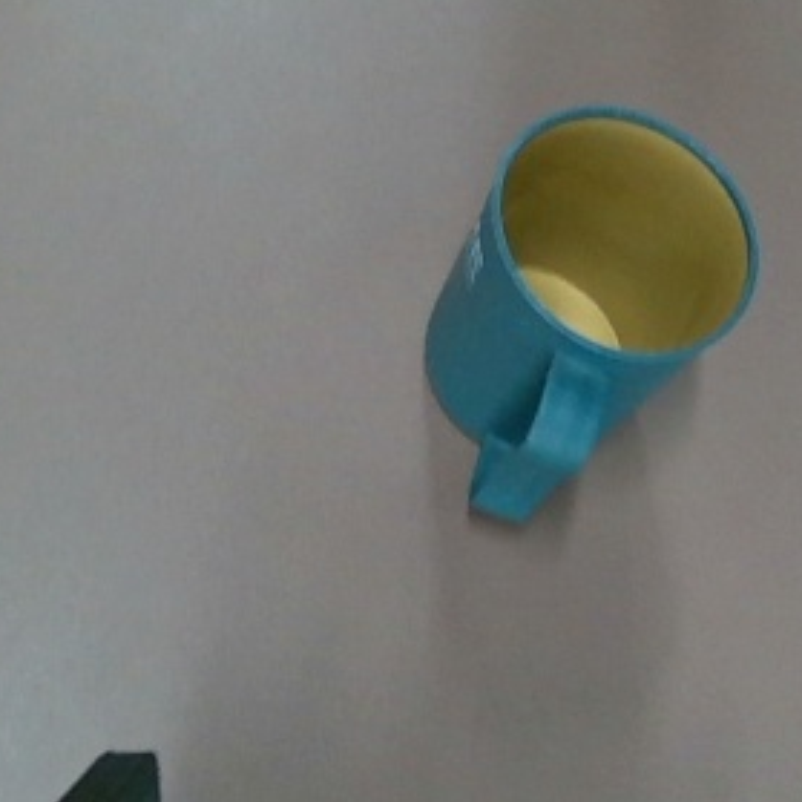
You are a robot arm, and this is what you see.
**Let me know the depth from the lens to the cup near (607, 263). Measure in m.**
0.373 meters, roughly.

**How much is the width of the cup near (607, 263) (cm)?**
Maybe 6.9 centimeters.

